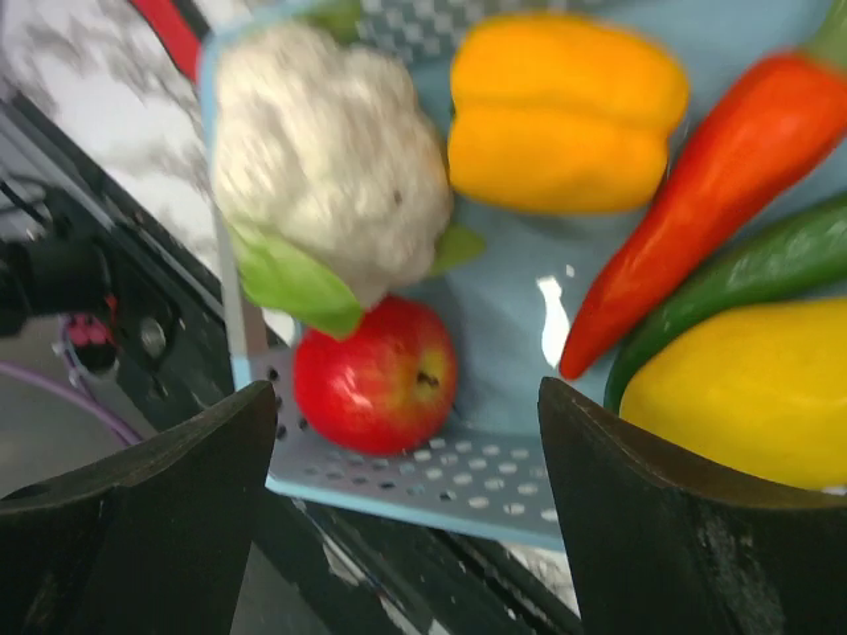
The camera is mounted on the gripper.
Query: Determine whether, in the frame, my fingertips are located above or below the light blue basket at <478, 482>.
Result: above
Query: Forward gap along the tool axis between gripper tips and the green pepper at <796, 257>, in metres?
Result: 0.048 metres
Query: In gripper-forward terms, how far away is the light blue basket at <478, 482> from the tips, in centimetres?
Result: 1.1 centimetres
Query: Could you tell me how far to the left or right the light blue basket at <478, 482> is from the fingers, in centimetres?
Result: 2.9 centimetres to the right
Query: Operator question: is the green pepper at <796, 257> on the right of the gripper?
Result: yes
